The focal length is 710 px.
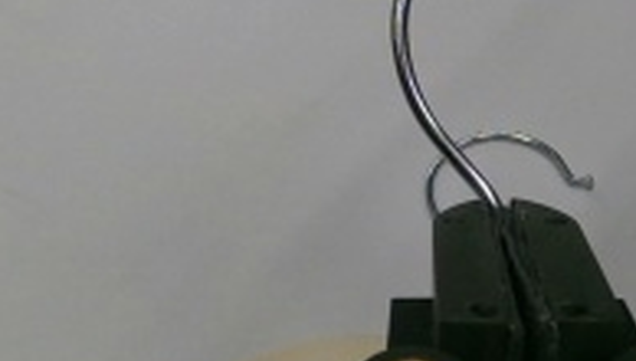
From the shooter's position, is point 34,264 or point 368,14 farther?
point 368,14

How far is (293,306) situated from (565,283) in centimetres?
13.6

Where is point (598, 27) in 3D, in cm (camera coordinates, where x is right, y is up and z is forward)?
(10.7, 5.9, 26.3)

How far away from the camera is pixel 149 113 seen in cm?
27.0

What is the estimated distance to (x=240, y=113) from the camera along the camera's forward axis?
0.263 m

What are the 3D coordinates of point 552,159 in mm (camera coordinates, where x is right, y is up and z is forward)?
(77, 7, 227)

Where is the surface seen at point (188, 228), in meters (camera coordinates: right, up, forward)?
(-0.040, -0.016, 0.235)

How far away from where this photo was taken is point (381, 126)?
0.818ft

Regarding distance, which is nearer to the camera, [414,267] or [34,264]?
[414,267]

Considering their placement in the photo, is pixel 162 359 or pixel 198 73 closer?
pixel 162 359

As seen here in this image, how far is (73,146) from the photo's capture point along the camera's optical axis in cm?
26.6

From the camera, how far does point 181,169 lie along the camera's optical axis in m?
0.252

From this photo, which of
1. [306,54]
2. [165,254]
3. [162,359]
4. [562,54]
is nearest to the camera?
[162,359]

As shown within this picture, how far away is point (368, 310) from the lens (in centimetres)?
20.6

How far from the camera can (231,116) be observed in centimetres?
26.3

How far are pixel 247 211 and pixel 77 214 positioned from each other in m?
0.057

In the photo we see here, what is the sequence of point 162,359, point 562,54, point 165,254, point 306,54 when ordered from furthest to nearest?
point 306,54 > point 562,54 > point 165,254 > point 162,359

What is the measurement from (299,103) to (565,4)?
0.112 m

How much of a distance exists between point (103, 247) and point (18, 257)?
0.088 ft

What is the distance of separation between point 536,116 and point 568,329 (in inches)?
7.00

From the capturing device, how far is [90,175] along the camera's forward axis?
0.256 meters

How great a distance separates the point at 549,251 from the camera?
3.57 inches
